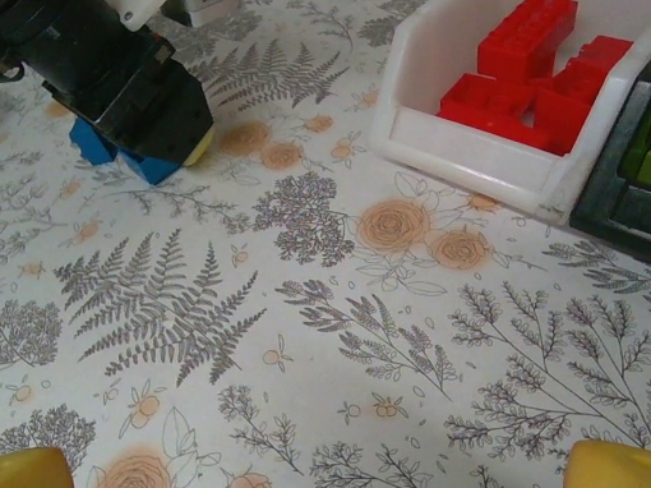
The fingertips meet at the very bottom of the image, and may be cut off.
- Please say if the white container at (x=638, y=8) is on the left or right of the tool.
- Right
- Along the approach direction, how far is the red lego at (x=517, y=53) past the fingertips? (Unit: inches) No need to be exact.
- 10 inches
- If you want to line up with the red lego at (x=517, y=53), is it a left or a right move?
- Right
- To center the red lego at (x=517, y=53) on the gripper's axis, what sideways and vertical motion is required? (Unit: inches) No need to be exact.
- Right: 5 inches; up: 3 inches
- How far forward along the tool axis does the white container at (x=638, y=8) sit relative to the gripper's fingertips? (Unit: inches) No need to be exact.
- 10 inches
